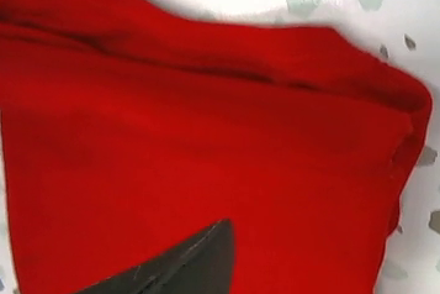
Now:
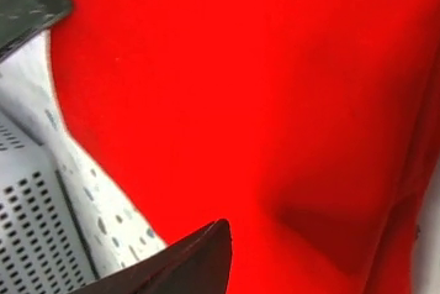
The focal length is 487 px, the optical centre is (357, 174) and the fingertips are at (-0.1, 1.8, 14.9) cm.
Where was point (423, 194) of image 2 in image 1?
[374, 287]
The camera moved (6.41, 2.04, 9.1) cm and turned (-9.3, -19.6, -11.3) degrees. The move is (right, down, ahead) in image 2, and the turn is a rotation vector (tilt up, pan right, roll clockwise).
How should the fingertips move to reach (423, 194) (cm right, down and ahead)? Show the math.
Same point in image 1: (374, 287)
Lens distortion: small
Without the rotation = (374, 287) rotated by (9.3, 19.6, 11.3) degrees = (530, 229)
Disparity in x = 530 - 423 = 107 px
Pixels from centre = 530 - 357 = 173 px
Depth = (focal length * move right - pixels from centre * move ahead) / disparity = (487 * 6.41 - 173 * 9.1) / 107 = (3121.67 - 1574.3) / 107 = 1547.37 / 107 = 14.5 cm
Right of the camera = (x - centre x) * depth / focal length = (423 - 357) * 14.5 / 487 = 2.0 cm
Down from the camera = (y - centre y) * depth / focal length = (194 - 174) * 14.5 / 487 = 0.6 cm
Offset = (right, down, depth) - fingertips = (2.0, 0.6, 14.5) - (-0.1, 1.8, 14.9) = (2.1, -1.2, -0.4) cm
If I closed now, would that point be between the fingertips? maybe
